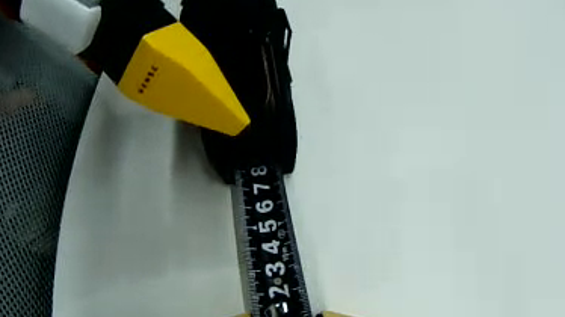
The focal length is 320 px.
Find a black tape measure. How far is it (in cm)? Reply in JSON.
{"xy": [281, 313], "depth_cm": 11.0}
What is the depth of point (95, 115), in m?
0.208
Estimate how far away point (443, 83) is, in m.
0.196
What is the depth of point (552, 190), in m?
0.144
